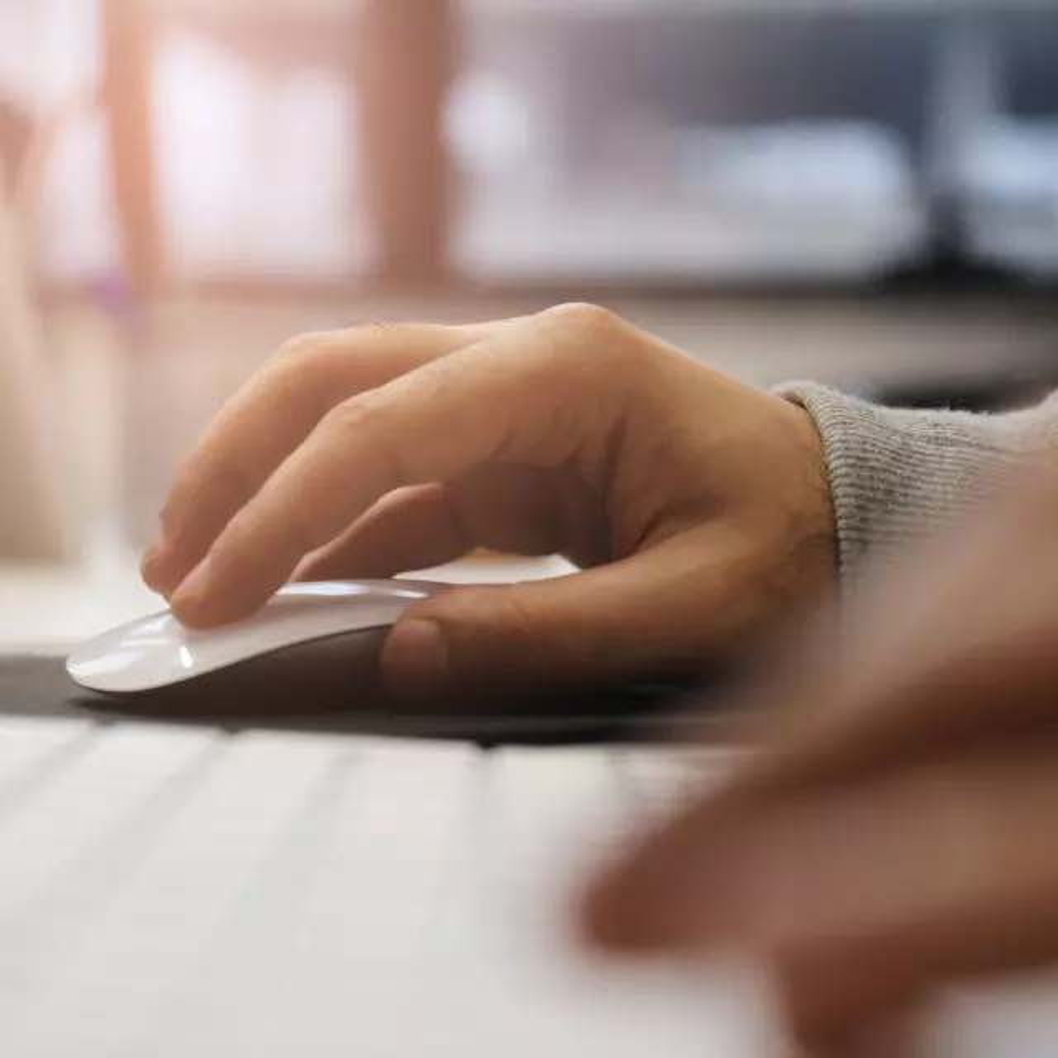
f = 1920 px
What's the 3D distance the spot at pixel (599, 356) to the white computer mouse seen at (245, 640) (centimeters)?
Approx. 12.2 centimeters
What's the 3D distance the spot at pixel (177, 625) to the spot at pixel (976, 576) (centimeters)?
Approx. 24.3 centimeters
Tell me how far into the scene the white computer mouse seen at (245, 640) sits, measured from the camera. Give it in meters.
Approx. 0.441 meters
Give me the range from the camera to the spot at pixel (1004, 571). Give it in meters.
Approx. 0.254 meters
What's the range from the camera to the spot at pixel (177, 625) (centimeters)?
Approx. 45.2 centimeters
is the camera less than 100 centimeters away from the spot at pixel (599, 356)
Yes
